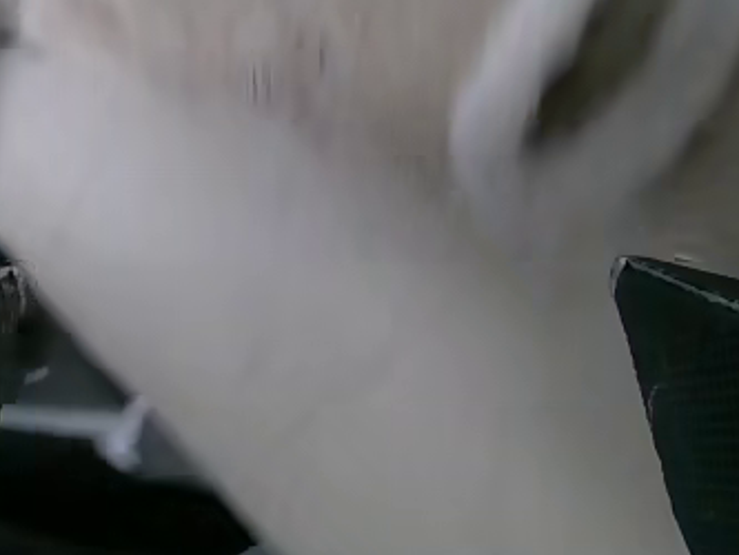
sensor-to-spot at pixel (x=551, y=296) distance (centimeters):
13.1
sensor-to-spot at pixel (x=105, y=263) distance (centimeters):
26.6
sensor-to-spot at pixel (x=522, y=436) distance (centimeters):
13.6
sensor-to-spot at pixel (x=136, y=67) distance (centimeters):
25.6
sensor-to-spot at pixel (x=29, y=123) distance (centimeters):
34.0
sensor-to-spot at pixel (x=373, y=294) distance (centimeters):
16.4
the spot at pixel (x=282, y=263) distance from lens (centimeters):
18.9
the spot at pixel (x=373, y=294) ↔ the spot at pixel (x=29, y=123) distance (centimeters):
23.3
